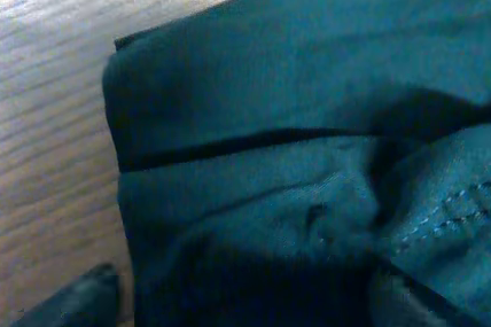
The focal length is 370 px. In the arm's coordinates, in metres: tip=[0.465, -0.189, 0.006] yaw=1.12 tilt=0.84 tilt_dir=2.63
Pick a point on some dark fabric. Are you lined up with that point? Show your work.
Dark fabric: at (357, 117)
Going straight down, the gripper lands at: (244, 284)
Error right in the image ≈ 0.035 m
Error up in the image ≈ 0.049 m
Image right, in the arm's axes = (cos(yaw), sin(yaw)) = (cos(1.12), sin(1.12)) = (0.436, 0.900)
Image up, in the arm's axes = (-sin(yaw), cos(yaw)) = (-0.900, 0.436)
Move = error right × image right + error up × image up = 0.035 × (0.436, 0.900) + 0.049 × (-0.900, 0.436) = (-0.029, 0.053) m
Target = tip + move = (0.465, -0.189) + (-0.029, 0.053) = (0.436, -0.136) m
Length of the move = √((-0.029)² + 0.053²) = 0.060 m
Lined up (within 0.02 m)? 0.060 ≥ 0.02, so no
